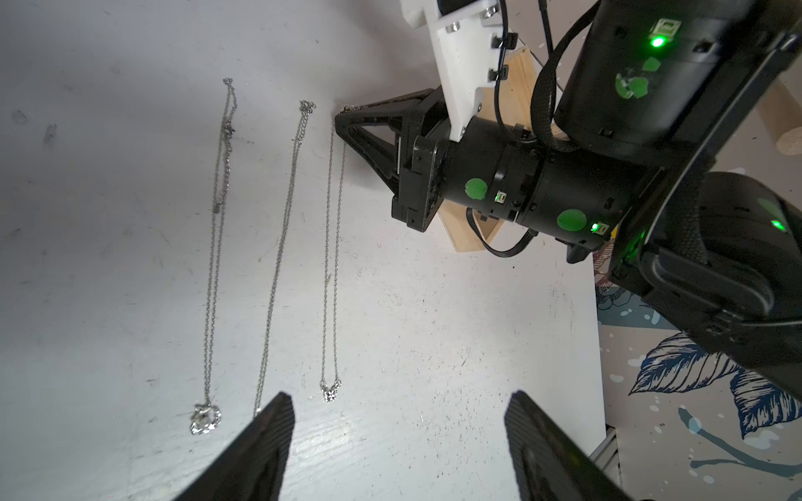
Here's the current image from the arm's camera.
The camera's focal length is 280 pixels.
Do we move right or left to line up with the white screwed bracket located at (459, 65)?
right
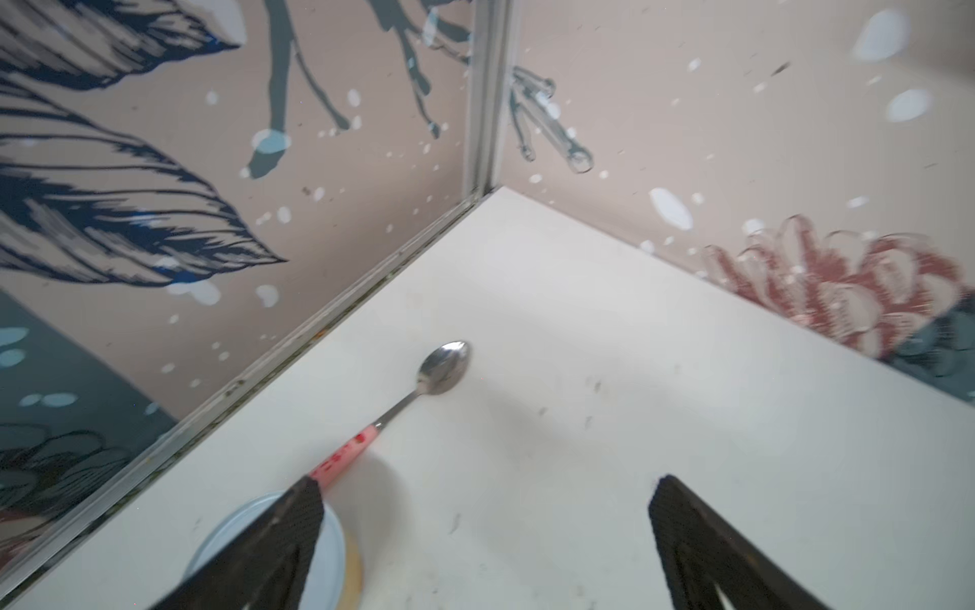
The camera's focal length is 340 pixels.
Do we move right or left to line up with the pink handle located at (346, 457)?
left
